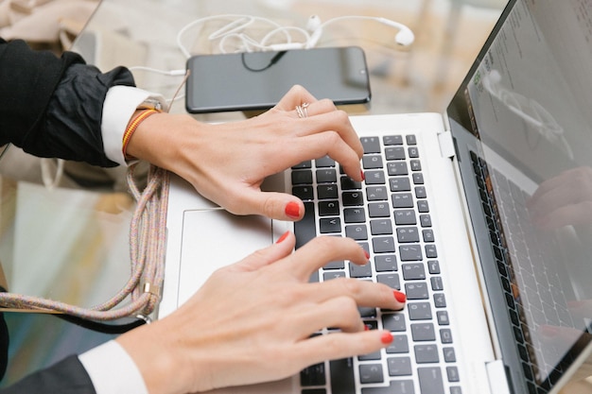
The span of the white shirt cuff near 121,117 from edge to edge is 5.6 centimeters.
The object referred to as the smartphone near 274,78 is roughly 15.2 centimeters long.
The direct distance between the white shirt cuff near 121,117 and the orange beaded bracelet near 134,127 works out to 1.2 centimeters.
